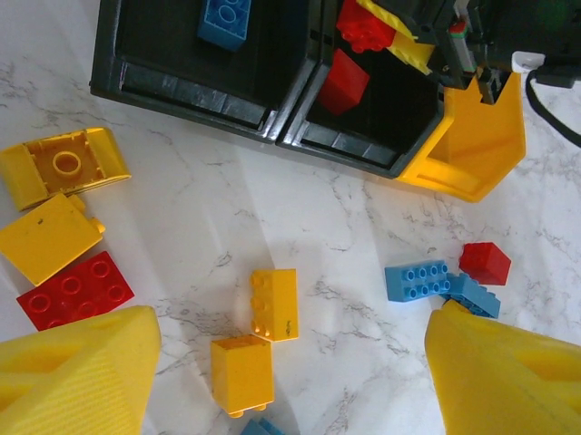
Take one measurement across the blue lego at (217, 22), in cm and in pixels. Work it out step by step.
Actual span ≈ 3.4 cm
Edges: (201, 20), (247, 26)
Span in the image = √((247 − 201)² + (26 − 20)²) = 46 px
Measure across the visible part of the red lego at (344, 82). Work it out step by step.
Actual span ≈ 4.6 cm
Edges: (334, 113), (353, 60)
Span in the image = √((353 − 334)² + (113 − 60)²) = 56 px
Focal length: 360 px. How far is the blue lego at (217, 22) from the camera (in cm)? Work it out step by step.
Depth = focal length × actual span / span in the image = 360 × 3.4 / 46 = 26.6 cm
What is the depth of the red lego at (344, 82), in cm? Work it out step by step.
Depth = focal length × actual span / span in the image = 360 × 4.6 / 56 = 29.6 cm
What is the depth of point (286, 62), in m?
0.240
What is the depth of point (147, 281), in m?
0.230
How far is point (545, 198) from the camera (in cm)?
50.5
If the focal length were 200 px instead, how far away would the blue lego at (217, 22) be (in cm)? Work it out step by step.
Depth = focal length × actual span / span in the image = 200 × 3.4 / 46 = 14.8 cm
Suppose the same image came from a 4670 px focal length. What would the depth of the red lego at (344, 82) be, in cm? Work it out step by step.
Depth = focal length × actual span / span in the image = 4670 × 4.6 / 56 = 383.6 cm
